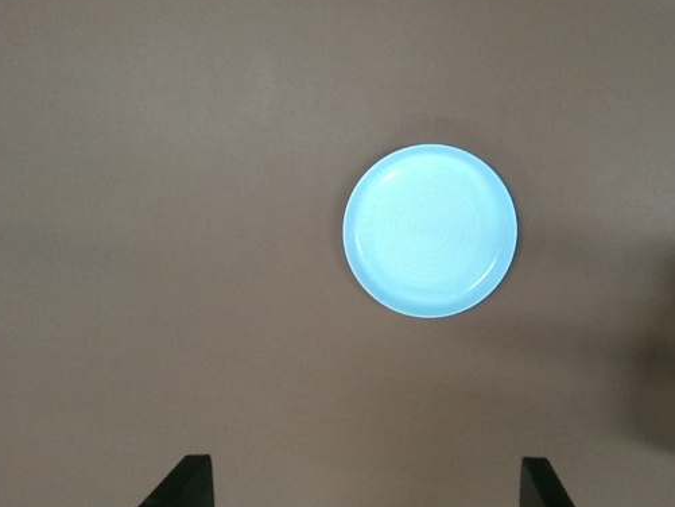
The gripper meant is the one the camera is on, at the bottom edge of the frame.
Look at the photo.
Operator: Distance and direction, both horizontal and vertical, from the gripper's aim to the blue plate at (x=429, y=219) in centimeters?
Robot: 4.2 centimeters right and 10.2 centimeters up.
Operator: Determine if the end effector, advanced 20 centimeters along its pointing direction, would still be short of the blue plate at (x=429, y=219).
Robot: Yes.
